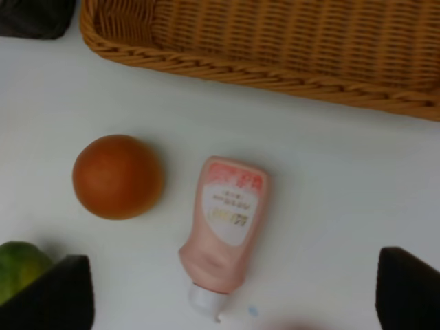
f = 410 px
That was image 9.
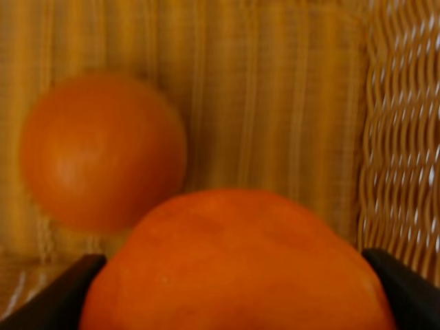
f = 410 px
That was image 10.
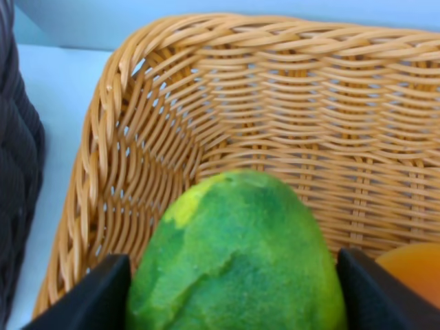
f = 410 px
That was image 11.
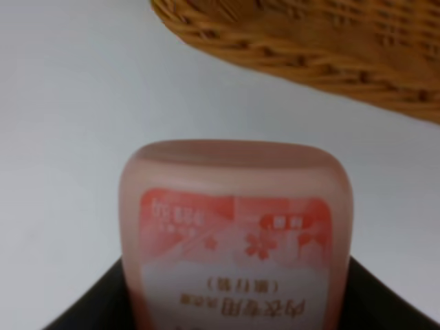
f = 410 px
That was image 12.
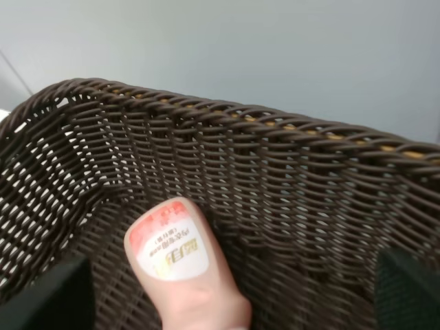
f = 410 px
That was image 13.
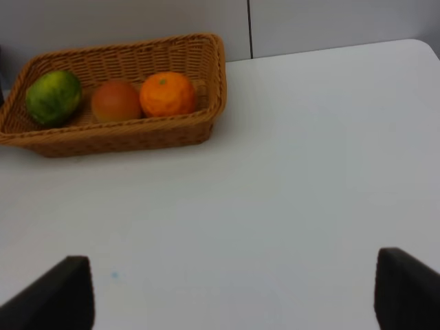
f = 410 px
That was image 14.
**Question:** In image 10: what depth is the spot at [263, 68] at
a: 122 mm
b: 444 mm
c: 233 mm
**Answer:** c: 233 mm

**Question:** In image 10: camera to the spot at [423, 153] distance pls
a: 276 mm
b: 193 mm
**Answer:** b: 193 mm

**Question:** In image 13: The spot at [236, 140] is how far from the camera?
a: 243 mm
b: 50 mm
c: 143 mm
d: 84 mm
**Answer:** a: 243 mm

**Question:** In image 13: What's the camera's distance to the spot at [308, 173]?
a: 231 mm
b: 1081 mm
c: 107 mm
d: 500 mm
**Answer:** a: 231 mm

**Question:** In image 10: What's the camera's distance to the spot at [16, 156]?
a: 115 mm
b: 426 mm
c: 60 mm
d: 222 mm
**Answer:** d: 222 mm

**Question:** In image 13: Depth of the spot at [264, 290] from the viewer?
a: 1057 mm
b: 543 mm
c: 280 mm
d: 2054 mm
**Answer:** c: 280 mm

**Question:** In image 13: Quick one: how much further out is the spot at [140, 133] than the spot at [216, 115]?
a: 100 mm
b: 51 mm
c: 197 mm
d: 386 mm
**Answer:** b: 51 mm

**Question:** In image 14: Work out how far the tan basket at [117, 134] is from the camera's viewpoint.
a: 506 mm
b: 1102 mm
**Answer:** a: 506 mm

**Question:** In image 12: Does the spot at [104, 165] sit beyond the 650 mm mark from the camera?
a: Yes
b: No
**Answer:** b: No

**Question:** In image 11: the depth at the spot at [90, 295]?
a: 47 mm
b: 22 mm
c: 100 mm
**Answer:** c: 100 mm

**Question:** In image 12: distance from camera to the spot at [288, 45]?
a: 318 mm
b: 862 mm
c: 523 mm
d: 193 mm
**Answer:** d: 193 mm

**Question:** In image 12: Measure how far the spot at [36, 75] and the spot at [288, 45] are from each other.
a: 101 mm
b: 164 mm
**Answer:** b: 164 mm

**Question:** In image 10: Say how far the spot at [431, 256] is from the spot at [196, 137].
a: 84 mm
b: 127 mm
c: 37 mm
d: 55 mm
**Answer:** b: 127 mm

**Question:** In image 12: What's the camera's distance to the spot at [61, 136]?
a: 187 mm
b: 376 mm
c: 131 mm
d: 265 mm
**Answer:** d: 265 mm

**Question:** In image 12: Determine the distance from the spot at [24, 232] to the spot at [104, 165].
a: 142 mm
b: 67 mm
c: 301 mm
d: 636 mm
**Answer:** b: 67 mm

